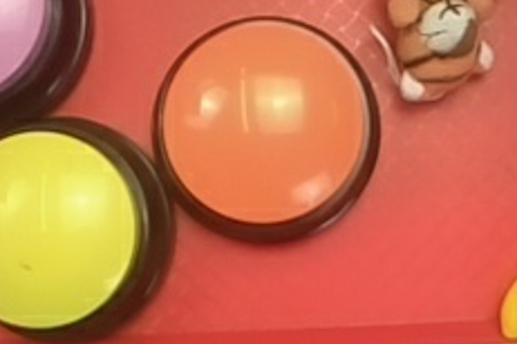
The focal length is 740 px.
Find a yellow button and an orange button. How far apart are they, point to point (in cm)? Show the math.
Yellow button: pixel (43, 231), depth ~ 25.6 cm
Orange button: pixel (267, 123), depth ~ 26.0 cm
Gap across the image ~ 8.7 cm
Depth gap = 26.0 - 25.6 = 0.4 cm
Total distance = sqrt(gap across the image**2 + depth gap**2) = sqrt(8.7**2 + 0.4**2) = 8.7 cm
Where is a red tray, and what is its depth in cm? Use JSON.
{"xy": [309, 318], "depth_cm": 28.9}
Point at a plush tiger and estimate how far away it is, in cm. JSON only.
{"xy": [439, 7], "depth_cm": 26.4}
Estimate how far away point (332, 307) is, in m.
0.289
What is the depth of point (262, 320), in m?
0.289
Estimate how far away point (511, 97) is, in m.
0.293
